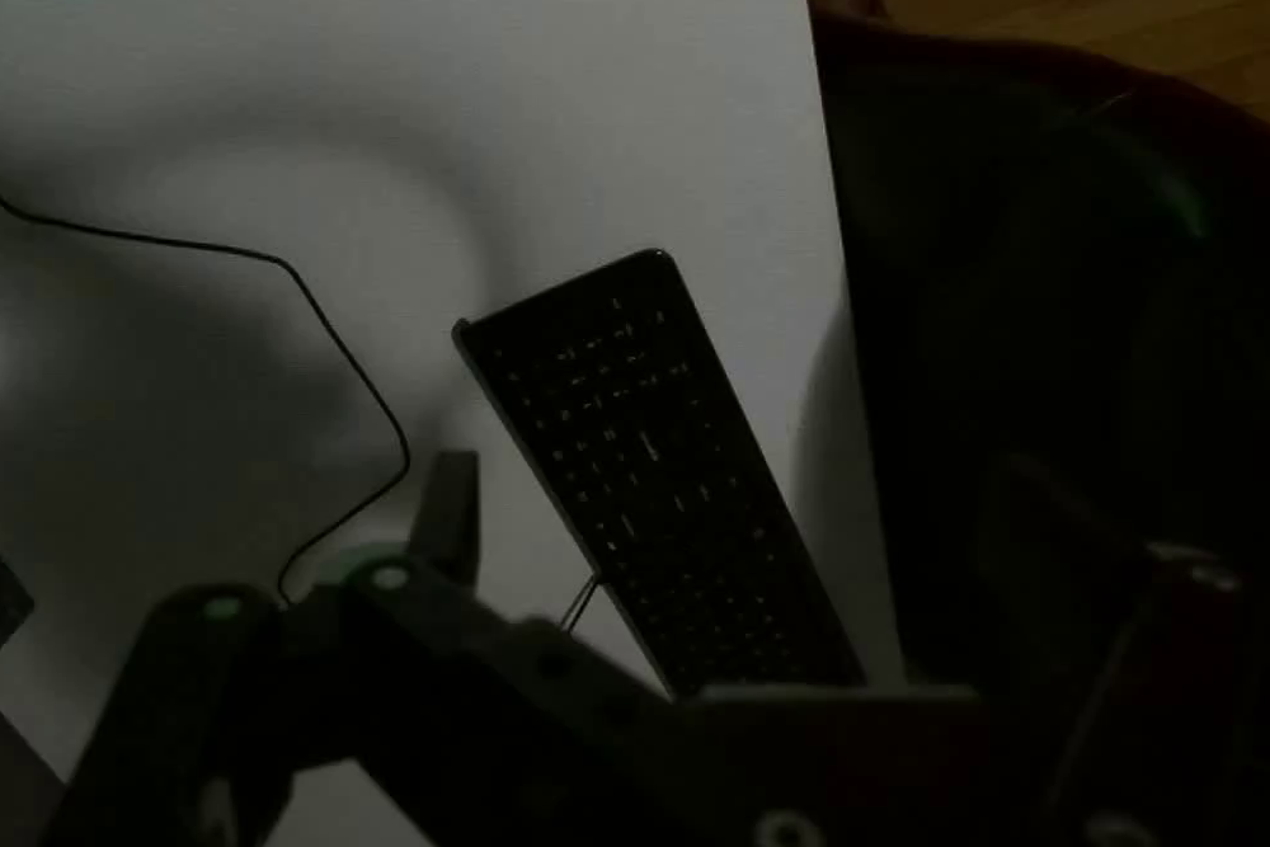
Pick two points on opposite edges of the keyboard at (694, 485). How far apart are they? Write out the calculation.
Actual span ≈ 14.1 cm
Edge pixels: (575, 540), (763, 454)
Span in pixels = √((763 − 575)² + (540 − 454)²) = 207 px
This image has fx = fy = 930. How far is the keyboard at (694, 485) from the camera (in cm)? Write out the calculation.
Distance from the camera = focal length × actual span ÷ span in pixels = 930 × 14.1 ÷ 207 = 63.3 cm
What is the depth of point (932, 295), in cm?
49.8
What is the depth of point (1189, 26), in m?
1.46
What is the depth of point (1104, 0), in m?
1.45
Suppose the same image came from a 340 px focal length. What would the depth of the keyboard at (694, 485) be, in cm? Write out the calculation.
Distance from the camera = focal length × actual span ÷ span in pixels = 340 × 14.1 ÷ 207 = 23.2 cm
